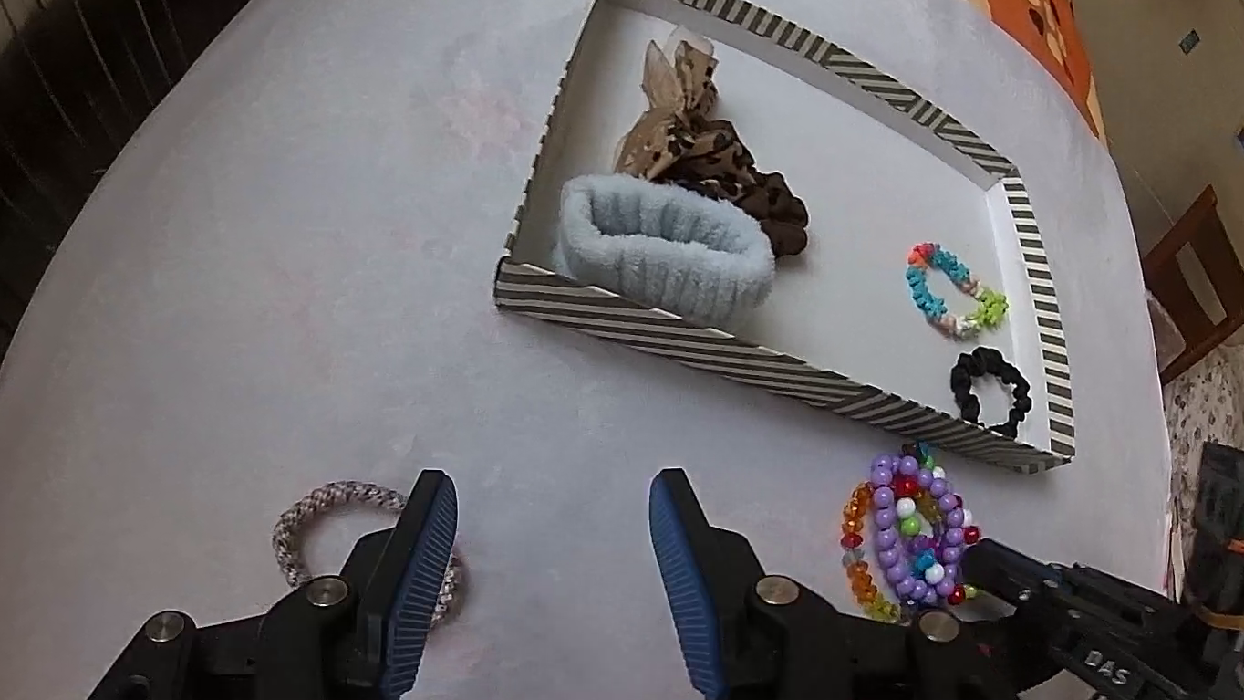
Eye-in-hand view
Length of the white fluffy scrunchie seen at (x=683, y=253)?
My estimate is 7.7 cm.
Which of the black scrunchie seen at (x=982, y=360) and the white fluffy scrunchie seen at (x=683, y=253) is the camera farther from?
Looks like the black scrunchie.
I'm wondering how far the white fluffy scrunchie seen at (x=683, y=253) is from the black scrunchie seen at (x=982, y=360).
That's roughly 20.6 cm.
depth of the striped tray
19.3 cm or so.
